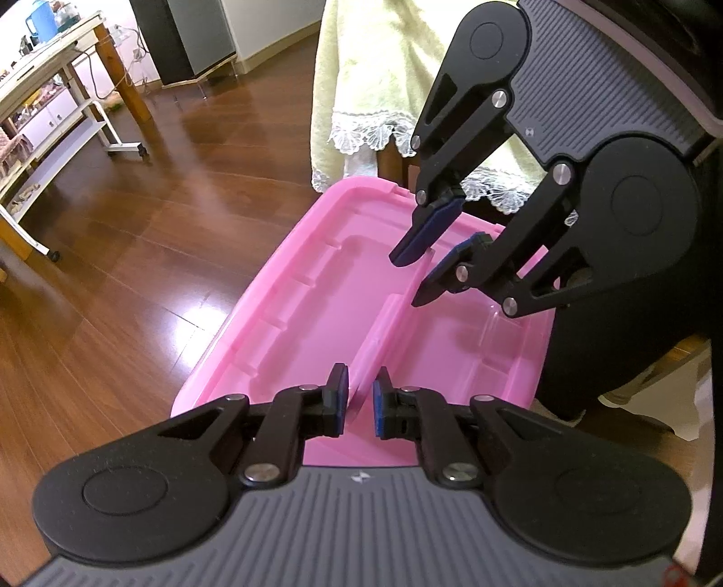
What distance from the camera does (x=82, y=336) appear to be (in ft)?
2.168

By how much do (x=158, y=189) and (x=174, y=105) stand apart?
0.818m

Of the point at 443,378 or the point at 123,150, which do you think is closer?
the point at 443,378

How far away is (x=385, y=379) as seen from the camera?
0.135 meters

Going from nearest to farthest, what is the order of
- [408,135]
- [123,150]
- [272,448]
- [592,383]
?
[272,448] → [592,383] → [408,135] → [123,150]

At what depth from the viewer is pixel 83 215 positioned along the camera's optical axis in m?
0.960

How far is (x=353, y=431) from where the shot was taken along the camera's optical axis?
0.158 meters

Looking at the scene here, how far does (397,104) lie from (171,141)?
3.839ft

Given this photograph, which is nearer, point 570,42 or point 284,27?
point 570,42

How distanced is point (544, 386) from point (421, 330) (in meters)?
0.310

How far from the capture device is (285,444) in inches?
2.73

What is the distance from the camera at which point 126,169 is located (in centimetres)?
107.4

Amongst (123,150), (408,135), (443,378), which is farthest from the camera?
(123,150)

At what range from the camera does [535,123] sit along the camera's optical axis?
0.095 metres

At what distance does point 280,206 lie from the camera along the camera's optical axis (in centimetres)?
79.6

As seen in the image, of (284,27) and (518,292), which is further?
(284,27)

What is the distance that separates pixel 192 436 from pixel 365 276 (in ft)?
0.498

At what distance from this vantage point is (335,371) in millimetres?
134

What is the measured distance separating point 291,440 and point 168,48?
1763 mm

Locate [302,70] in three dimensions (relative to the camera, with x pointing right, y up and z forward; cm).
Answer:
(-29.0, 105.9, 131.8)

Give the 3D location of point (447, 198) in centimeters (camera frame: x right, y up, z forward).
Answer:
(3.8, 4.3, 14.6)

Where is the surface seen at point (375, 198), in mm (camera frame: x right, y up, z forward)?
(8, 69, 236)

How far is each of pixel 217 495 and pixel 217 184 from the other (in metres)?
0.996
